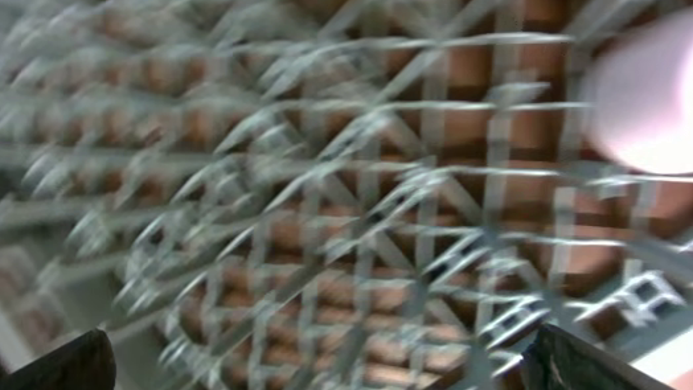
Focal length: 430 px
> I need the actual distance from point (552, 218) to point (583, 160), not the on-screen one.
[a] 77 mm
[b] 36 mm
[b]
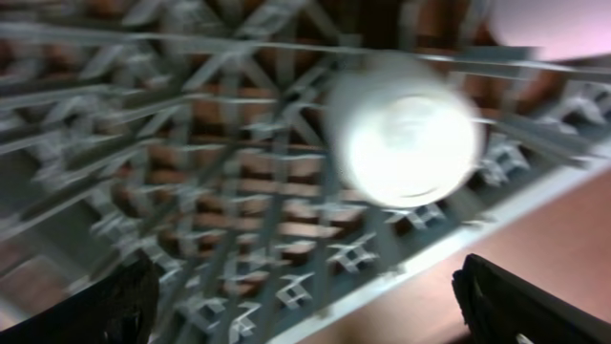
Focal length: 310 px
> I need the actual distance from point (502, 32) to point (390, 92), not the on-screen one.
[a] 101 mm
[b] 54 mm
[a]
